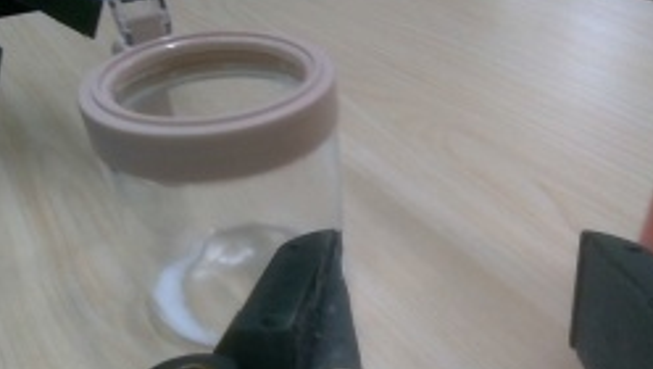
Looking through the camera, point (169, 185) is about 17.1 cm away.
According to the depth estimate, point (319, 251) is 9.3 cm from the camera.
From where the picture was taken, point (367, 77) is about 40.7 cm away.
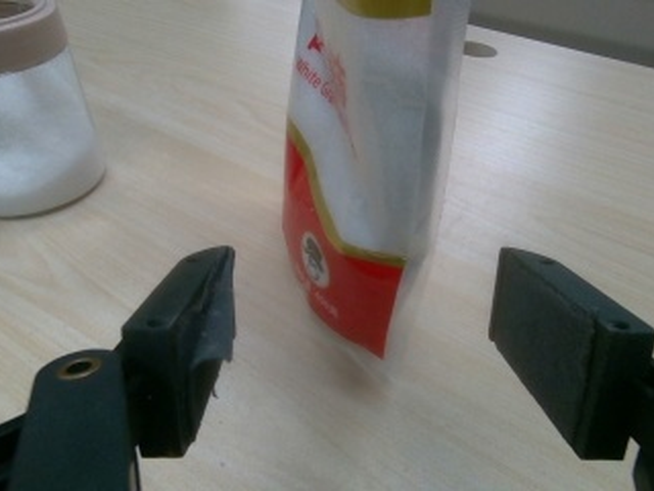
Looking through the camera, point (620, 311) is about 7.2 cm away.
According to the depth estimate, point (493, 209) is 25.9 cm from the camera.
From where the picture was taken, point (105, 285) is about 20.5 cm away.
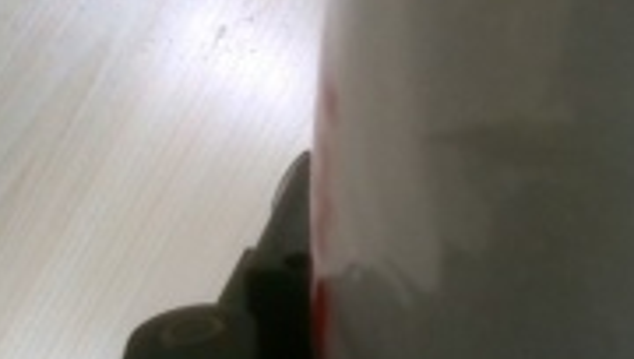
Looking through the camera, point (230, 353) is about 7.4 cm away.
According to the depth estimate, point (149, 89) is 31.6 cm from the camera.
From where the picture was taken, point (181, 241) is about 41.8 cm away.
